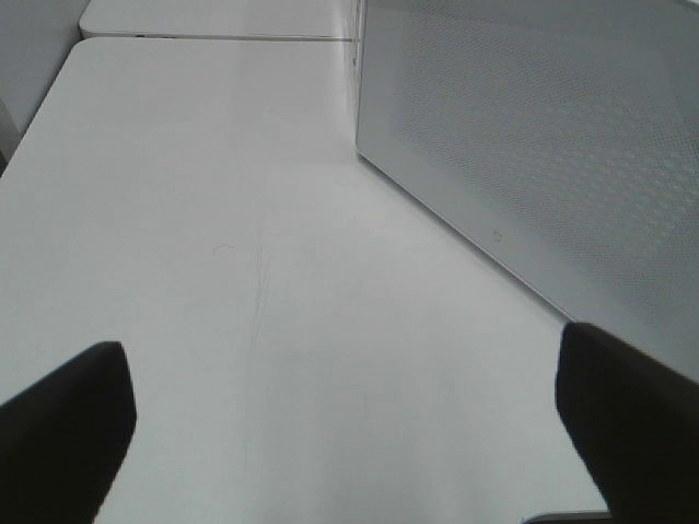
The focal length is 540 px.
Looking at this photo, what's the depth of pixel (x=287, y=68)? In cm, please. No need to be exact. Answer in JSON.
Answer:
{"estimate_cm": 65}
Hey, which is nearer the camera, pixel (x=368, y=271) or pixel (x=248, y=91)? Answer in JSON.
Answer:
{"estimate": "pixel (x=368, y=271)"}
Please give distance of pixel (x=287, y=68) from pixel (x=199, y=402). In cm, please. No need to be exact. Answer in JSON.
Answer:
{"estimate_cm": 43}
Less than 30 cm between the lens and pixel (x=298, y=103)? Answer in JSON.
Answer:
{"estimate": false}
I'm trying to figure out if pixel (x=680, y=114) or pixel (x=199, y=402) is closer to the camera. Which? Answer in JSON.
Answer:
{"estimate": "pixel (x=680, y=114)"}
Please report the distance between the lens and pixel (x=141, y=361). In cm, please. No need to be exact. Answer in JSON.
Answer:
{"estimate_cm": 40}
